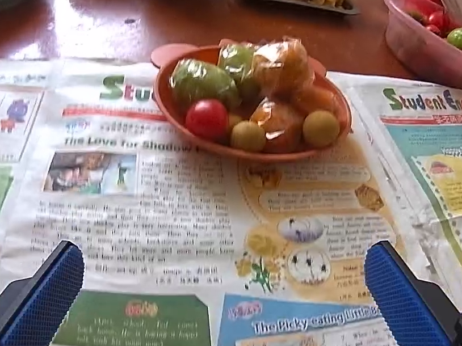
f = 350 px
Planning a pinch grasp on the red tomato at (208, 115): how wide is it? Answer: 1.1 inches.
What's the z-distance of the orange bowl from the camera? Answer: 9.6 inches.
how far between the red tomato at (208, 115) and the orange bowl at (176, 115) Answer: 1.4 inches.
